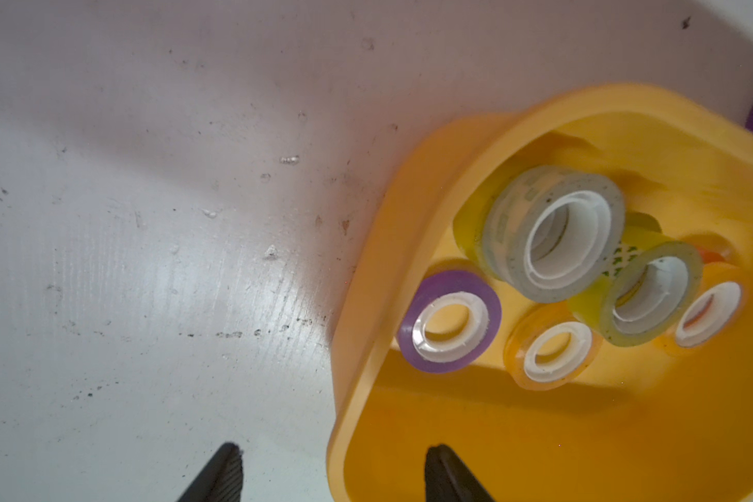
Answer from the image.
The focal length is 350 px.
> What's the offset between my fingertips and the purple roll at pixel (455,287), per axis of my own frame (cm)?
right: 6.0 centimetres, up: 0.7 centimetres and forward: 8.1 centimetres
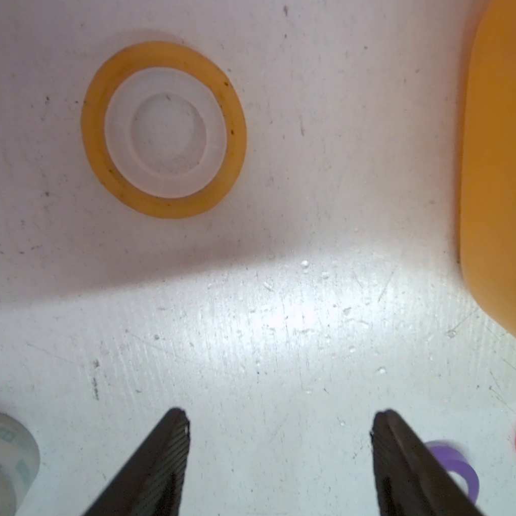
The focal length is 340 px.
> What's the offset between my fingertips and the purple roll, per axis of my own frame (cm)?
right: 10.0 centimetres, down: 9.8 centimetres and forward: 4.8 centimetres
